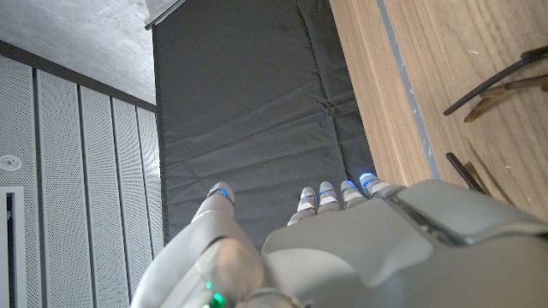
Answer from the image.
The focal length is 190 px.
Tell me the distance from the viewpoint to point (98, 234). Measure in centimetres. 121.8 centimetres
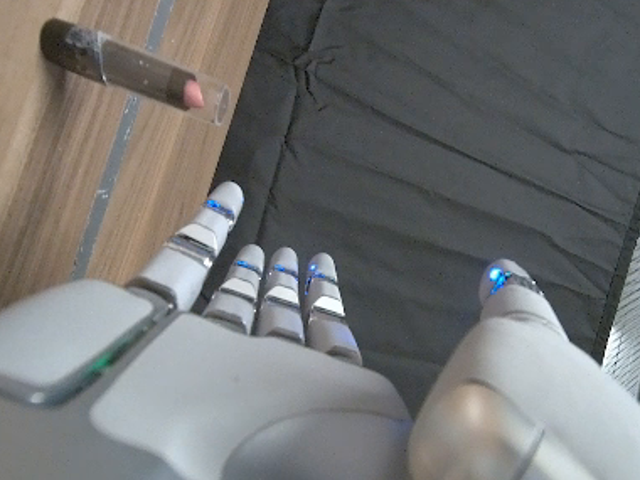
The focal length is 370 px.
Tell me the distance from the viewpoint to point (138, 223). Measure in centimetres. 33.1 centimetres
